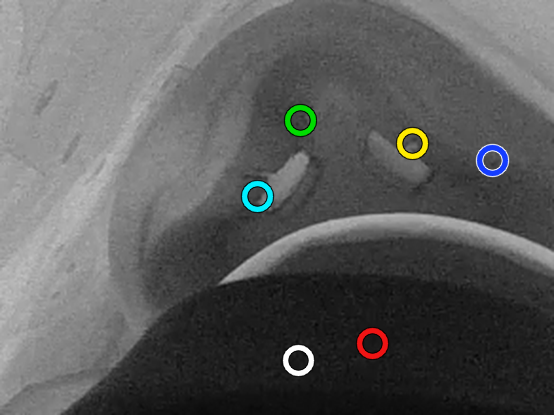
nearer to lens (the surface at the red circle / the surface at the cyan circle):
surface at the red circle
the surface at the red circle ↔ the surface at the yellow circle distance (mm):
151
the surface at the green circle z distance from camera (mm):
218
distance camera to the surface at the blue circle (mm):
212
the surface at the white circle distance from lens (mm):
69
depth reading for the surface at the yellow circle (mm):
215
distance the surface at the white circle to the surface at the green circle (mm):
154
